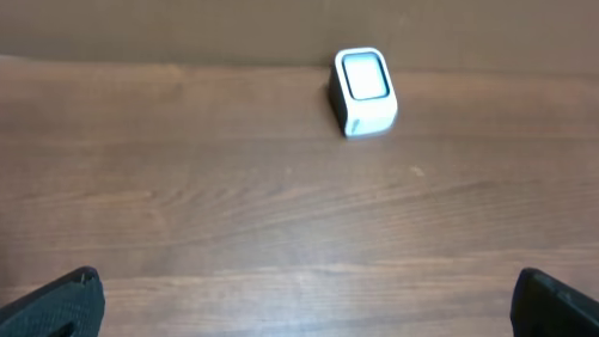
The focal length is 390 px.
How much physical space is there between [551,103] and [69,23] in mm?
914

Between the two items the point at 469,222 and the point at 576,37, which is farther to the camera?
the point at 576,37

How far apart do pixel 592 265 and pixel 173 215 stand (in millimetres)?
632

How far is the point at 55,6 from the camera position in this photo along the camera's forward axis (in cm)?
59.7

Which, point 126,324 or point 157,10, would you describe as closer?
point 126,324

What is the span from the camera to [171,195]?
1.818ft

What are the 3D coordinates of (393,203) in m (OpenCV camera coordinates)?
(0.146, 0.054, 0.601)

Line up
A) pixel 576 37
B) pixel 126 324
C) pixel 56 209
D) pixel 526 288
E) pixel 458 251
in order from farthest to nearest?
pixel 576 37
pixel 458 251
pixel 56 209
pixel 126 324
pixel 526 288

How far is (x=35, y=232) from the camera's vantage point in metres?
0.500

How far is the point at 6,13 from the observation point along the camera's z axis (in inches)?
23.71

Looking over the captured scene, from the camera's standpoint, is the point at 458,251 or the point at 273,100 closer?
the point at 458,251

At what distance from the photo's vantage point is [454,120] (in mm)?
714

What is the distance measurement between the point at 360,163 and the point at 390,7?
0.268 metres

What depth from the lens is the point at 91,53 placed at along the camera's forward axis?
0.676 meters

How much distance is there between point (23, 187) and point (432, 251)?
57.9 cm

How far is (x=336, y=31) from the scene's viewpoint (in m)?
0.677

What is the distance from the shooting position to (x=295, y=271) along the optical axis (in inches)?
20.62

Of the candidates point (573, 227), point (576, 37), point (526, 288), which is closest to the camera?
point (526, 288)

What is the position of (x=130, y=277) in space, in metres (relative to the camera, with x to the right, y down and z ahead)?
(-0.210, 0.136, 0.489)

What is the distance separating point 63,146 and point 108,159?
0.226ft

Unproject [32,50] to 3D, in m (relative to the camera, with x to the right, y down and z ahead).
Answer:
(-0.464, -0.205, 0.664)

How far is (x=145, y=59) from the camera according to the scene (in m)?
0.685

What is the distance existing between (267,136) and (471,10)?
1.377ft
